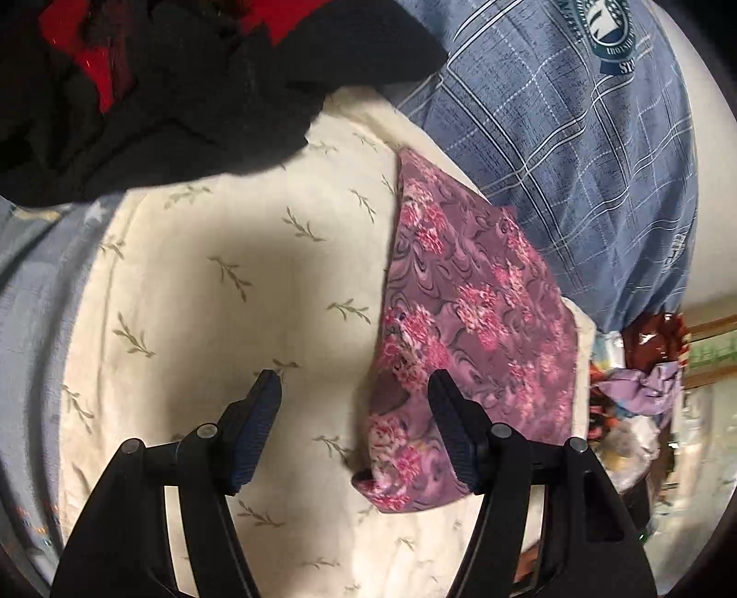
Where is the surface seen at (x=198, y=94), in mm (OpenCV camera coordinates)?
(-91, -119, 111)

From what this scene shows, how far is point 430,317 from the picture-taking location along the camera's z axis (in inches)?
7.46

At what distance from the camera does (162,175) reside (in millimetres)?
121

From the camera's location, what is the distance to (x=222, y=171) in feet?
0.464

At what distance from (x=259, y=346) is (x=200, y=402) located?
0.041 m

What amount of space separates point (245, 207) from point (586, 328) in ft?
2.246

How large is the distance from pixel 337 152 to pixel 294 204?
0.066 m

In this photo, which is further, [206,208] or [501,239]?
[501,239]

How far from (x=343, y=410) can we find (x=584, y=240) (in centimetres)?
41.5

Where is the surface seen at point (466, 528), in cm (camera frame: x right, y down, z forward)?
(10.4, 21.4, 18.9)

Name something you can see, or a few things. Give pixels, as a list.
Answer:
- cream sheet [207,276]
- floral cloth [465,313]

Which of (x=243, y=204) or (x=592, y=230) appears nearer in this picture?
(x=243, y=204)

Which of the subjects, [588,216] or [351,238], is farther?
[588,216]

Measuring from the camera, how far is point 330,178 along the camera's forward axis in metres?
0.184

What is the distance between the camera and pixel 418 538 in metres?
0.154

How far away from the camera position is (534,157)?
0.242 metres

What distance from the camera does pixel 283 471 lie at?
0.121m

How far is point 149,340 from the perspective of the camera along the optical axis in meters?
0.103
